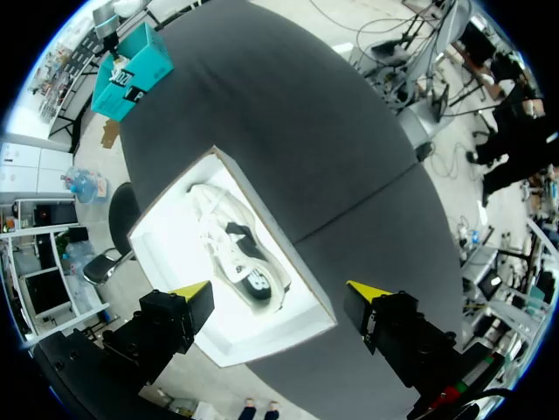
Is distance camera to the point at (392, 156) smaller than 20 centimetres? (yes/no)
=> No.
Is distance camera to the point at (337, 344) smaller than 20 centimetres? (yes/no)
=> No.
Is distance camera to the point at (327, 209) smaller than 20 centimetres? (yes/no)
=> No.
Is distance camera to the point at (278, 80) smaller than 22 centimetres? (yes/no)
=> No.
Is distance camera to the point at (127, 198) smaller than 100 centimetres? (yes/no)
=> Yes.
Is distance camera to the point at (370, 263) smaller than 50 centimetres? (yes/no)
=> Yes.
